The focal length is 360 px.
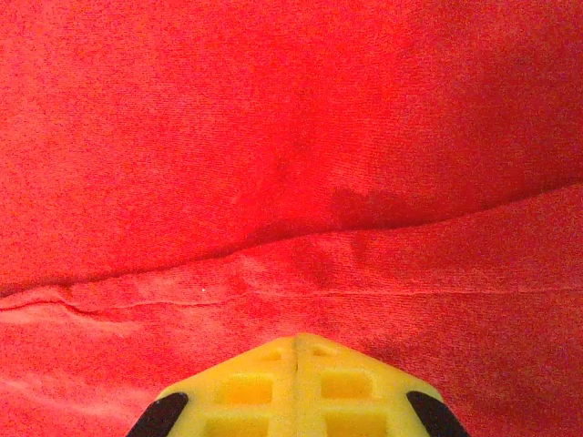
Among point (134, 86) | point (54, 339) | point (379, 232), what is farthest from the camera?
point (54, 339)

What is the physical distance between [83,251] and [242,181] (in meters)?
0.083

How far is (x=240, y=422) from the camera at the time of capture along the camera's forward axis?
59 mm

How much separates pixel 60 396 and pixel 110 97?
0.140m

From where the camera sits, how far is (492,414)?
87 mm

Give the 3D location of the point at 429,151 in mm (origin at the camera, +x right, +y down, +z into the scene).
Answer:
(32, -16, 82)

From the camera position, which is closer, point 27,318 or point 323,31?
point 323,31

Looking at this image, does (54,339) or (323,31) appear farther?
(54,339)

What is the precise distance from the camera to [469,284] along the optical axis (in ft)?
0.276

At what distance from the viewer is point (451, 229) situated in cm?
8.4

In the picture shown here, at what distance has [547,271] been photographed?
0.077 metres

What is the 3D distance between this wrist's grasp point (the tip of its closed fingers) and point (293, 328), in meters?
0.012

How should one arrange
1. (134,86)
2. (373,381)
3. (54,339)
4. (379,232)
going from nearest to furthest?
(373,381) → (379,232) → (134,86) → (54,339)

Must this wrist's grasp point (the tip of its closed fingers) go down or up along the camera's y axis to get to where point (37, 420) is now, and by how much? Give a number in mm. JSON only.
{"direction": "down", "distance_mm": 65}

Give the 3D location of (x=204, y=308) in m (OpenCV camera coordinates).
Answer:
(-0.029, 0.030, 0.118)

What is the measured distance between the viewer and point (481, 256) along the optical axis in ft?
0.269

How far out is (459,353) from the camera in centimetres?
8.8

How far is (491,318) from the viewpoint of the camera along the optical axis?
0.275ft

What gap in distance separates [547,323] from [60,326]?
0.602 ft

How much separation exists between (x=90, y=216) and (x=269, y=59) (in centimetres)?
9.3

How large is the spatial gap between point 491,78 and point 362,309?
6.3cm

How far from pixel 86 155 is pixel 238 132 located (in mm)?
69

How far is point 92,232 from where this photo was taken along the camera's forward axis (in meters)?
0.138

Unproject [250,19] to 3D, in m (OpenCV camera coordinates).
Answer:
(-0.011, -0.054, 0.095)

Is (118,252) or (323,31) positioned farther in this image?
(118,252)

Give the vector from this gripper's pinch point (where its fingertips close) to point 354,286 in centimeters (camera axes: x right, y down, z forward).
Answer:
(1.5, -1.8, 0.1)

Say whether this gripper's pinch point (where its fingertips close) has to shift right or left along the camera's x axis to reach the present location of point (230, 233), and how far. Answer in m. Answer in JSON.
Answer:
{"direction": "left", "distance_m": 0.020}
